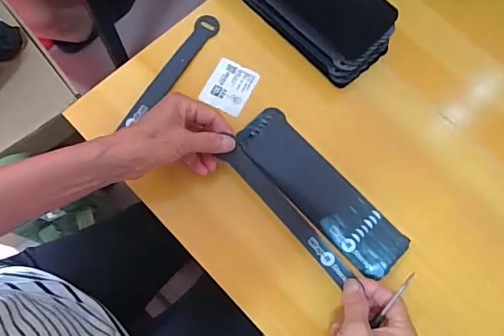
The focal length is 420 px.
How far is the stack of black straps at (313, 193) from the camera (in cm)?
43.1
